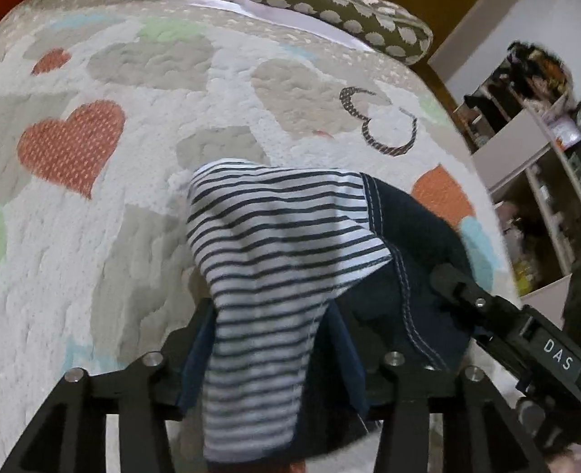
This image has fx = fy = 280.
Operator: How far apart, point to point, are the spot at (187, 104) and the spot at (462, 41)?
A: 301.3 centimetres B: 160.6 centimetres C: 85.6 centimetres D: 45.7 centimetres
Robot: A
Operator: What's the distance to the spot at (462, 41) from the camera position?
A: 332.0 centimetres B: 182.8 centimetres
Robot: B
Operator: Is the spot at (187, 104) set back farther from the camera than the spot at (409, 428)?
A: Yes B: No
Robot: A
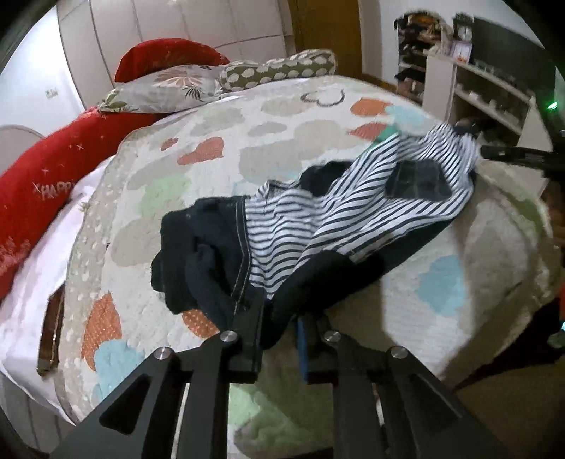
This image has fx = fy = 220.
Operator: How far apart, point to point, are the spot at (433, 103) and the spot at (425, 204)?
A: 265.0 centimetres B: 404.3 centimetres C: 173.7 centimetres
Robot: C
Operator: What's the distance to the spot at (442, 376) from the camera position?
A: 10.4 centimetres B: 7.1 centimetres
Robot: A
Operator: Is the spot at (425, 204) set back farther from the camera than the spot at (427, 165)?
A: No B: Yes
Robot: A
